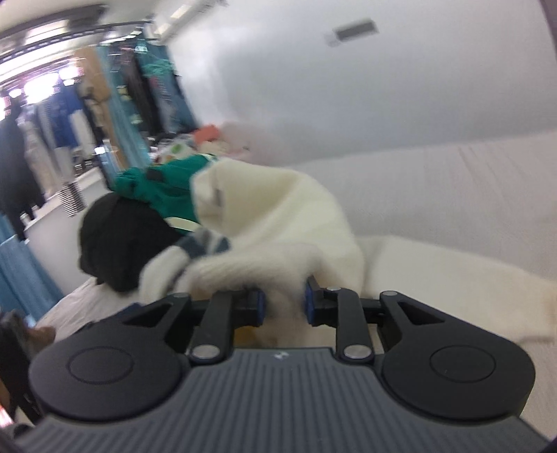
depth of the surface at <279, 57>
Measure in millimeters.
roughly 1628 millimeters
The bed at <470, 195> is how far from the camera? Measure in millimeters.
roughly 395 millimeters
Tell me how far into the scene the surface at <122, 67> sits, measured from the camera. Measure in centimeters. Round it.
roughly 146 centimeters
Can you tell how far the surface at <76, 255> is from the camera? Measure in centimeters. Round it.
roughly 167 centimeters
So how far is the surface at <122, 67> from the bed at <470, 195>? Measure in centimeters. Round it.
roughly 220 centimeters
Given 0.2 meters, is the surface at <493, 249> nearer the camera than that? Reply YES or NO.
NO
